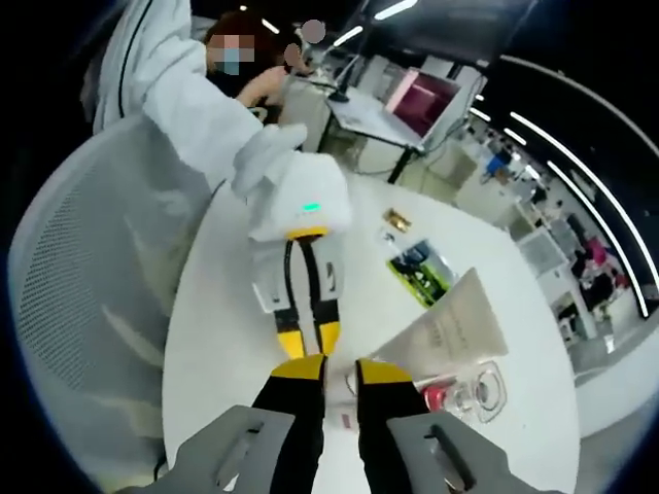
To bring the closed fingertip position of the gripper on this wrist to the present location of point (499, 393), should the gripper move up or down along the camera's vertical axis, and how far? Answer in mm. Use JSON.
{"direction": "down", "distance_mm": 33}

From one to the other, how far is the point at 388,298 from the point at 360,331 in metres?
0.079

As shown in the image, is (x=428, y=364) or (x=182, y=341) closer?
(x=428, y=364)

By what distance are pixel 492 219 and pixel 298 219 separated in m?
2.665

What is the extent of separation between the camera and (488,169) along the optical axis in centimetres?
218.6

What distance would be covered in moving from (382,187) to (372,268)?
30.0 cm

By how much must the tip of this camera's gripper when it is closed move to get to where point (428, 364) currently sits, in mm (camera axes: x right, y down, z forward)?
(50, 22, 6)

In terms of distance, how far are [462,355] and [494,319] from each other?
31mm

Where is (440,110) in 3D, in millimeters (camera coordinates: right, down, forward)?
(270, -409, 466)

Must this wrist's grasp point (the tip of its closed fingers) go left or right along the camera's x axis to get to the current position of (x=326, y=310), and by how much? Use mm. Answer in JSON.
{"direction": "left", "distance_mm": 26}

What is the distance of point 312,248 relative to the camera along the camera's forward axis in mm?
190

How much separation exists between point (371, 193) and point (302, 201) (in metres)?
0.431

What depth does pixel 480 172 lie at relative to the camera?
229.7 centimetres

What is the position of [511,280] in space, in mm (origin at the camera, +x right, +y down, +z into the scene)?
(551, 78, 561)

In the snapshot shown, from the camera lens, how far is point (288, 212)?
11.5 cm

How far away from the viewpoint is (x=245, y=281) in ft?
0.854

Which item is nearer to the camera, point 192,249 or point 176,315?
point 176,315

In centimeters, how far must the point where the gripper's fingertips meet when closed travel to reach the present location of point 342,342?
14.0

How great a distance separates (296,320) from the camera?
18.2 cm

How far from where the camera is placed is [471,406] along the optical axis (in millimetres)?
93

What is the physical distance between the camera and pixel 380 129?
1.774ft

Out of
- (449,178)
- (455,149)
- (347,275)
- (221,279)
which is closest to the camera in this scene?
(221,279)

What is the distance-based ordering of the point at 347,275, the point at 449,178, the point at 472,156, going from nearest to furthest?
the point at 347,275 < the point at 472,156 < the point at 449,178

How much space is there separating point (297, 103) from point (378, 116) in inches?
47.19

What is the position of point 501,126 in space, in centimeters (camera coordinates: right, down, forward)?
(312.9, -258.7, 287.2)

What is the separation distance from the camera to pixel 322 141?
155.1 cm

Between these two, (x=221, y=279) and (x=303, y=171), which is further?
(x=221, y=279)
